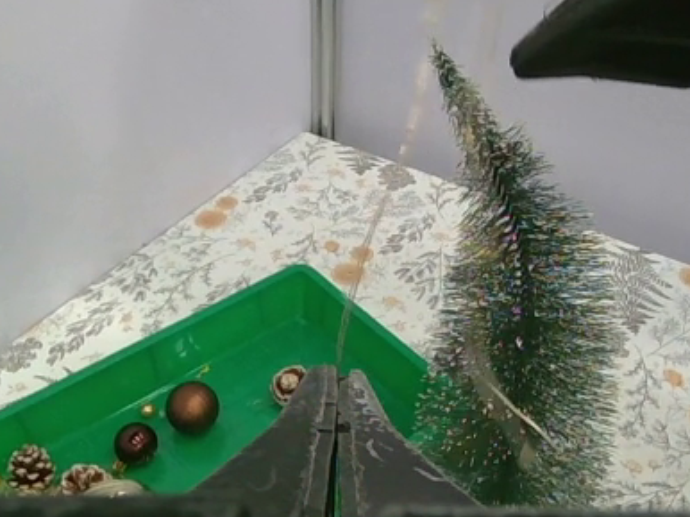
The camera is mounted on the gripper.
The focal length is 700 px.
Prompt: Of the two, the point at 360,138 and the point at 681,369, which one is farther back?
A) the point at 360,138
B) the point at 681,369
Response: A)

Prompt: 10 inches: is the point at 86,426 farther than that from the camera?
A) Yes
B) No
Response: A)

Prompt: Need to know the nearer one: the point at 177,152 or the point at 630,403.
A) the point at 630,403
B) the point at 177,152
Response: A)

